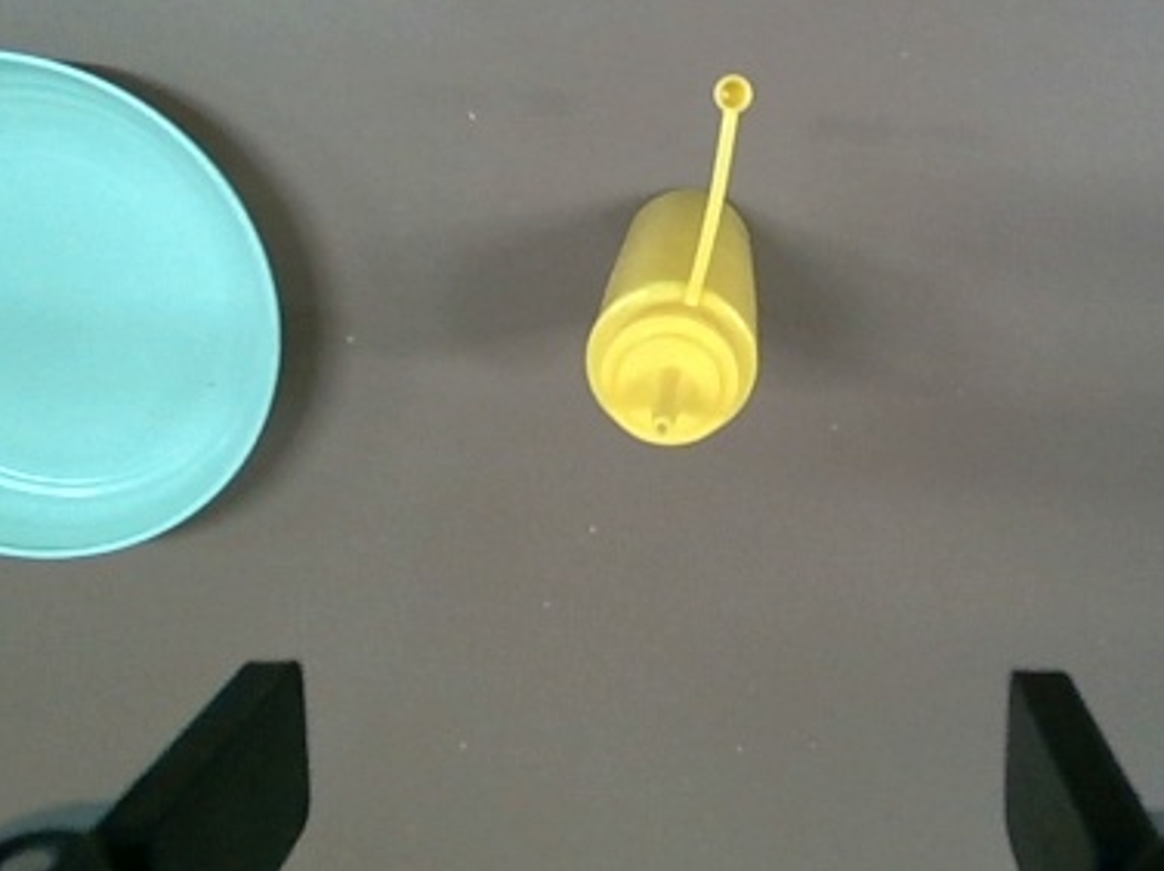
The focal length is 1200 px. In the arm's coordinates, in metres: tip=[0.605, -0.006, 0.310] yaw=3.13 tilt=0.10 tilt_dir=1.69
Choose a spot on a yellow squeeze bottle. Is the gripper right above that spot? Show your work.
Yellow squeeze bottle: pixel (671, 347)
Where the gripper would land: (691, 355)
Offset right in the image ~ -0.005 m
Offset up in the image ~ 0.002 m
Image right, in the arm's axes = (cos(yaw), sin(yaw)) = (cos(3.13), sin(3.13)) = (-1.000, 0.012)
Image up, in the arm's axes = (-sin(yaw), cos(yaw)) = (-0.012, -1.000)
Move = offset right * image right + offset up * image up = -0.005 * (-1.000, 0.012) + 0.002 * (-0.012, -1.000) = (0.005, -0.002) m
Target = tip + move = (0.605, -0.006) + (0.005, -0.002) = (0.610, -0.008) m
Distance to move = sqrt(0.005**2 + (-0.002)**2) = 0.005 m
Lined up (within 0.02 m)? 0.005 < 0.02, so yes
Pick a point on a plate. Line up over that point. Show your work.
Plate: pixel (13, 301)
Where the gripper would land: (691, 355)
Offset right in the image ~ -0.268 m
Offset up in the image ~ -0.019 m (measured parallel to the ground, though from here the point appears above the landing spot)
Image right, in the arm's axes = (cos(yaw), sin(yaw)) = (cos(3.13), sin(3.13)) = (-1.000, 0.012)
Image up, in the arm's axes = (-sin(yaw), cos(yaw)) = (-0.012, -1.000)
Move = offset right * image right + offset up * image up = -0.268 * (-1.000, 0.012) + (-0.019) * (-0.012, -1.000) = (0.268, 0.016) m
Target = tip + move = (0.605, -0.006) + (0.268, 0.016) = (0.873, 0.010) m
Distance to move = sqrt(0.268**2 + 0.016**2) = 0.268 m
Lined up to begin with (within 0.02 m)? 0.268 >= 0.02, so no
